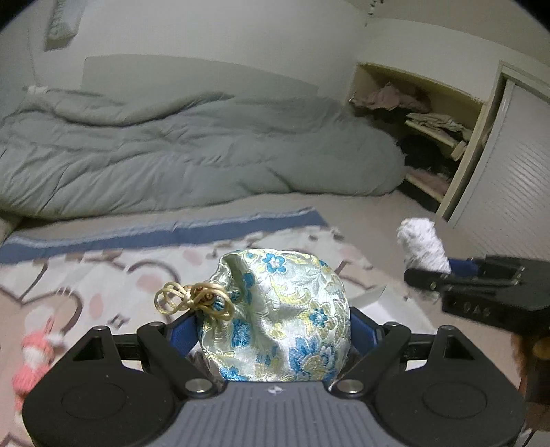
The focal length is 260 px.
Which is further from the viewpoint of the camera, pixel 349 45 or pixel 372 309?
pixel 349 45

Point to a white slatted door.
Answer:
(509, 192)

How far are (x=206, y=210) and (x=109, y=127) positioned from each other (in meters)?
0.46

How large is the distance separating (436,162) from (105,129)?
1508mm

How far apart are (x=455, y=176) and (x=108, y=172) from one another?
4.217ft

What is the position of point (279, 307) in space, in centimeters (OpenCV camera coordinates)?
(0.2, 2.6, 11.4)

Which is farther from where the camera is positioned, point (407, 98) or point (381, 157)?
point (407, 98)

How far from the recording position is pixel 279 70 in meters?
1.05

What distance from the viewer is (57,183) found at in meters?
0.43

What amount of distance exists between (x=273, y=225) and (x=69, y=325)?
51.6cm

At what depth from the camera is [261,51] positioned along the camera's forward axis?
3.092 ft

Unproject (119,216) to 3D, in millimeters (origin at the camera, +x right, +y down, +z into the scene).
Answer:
(-388, -86, 555)

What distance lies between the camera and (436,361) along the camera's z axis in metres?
0.06

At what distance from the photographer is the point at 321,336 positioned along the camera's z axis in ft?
0.37

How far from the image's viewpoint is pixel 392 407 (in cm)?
4.8

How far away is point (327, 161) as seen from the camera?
0.93 metres

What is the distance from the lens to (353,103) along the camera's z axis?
1299 millimetres

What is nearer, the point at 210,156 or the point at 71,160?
the point at 71,160
